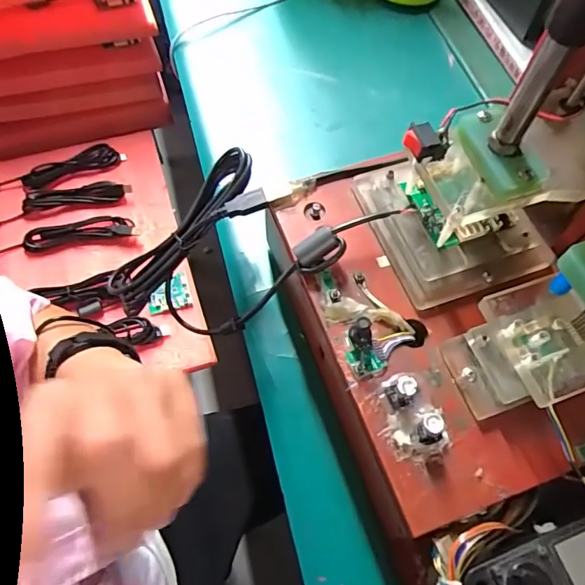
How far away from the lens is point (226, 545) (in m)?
0.52

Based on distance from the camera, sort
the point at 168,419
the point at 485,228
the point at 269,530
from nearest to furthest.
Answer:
1. the point at 168,419
2. the point at 485,228
3. the point at 269,530

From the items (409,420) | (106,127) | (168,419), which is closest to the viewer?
(168,419)

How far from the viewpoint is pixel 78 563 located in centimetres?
28.0

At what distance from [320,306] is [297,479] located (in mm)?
132

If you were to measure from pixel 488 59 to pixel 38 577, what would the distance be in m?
0.62

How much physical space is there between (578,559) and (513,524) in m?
0.03

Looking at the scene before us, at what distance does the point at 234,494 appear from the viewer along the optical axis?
53.6 cm

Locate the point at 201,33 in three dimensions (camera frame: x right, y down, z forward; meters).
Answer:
(-0.110, -0.313, 0.579)

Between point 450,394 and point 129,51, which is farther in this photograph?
point 129,51

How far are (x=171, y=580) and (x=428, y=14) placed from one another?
2.179ft

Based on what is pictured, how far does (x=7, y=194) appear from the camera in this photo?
2.480 feet

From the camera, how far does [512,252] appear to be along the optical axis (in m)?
0.32

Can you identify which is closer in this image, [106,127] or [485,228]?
[485,228]

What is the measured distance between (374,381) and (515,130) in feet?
0.54

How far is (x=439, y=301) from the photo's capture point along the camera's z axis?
12.43 inches

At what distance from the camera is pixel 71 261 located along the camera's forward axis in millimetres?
705

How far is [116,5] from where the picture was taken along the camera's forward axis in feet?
2.31

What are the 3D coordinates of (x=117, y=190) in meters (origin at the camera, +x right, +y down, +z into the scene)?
(-0.271, -0.158, 0.744)

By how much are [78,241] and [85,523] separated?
1.681 ft

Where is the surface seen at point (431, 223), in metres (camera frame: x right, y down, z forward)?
(0.093, -0.046, 0.321)

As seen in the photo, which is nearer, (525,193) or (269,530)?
(525,193)

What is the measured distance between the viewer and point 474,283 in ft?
1.04
